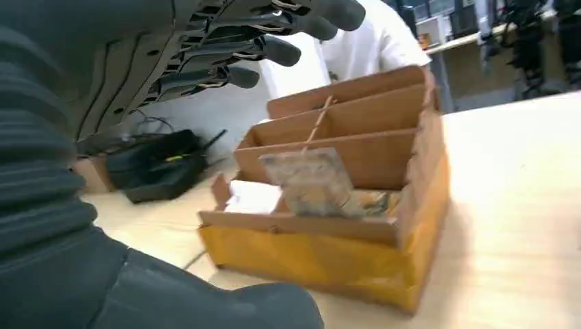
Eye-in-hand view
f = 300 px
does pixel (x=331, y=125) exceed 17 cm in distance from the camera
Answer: Yes.
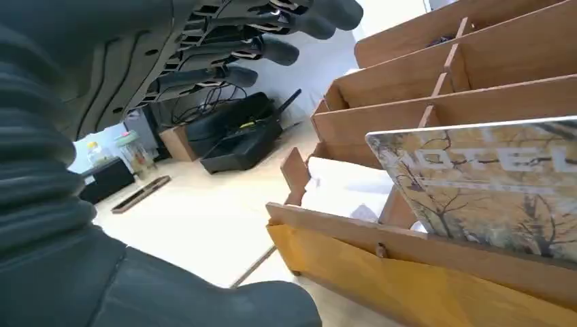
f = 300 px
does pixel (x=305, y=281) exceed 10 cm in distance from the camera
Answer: Yes.
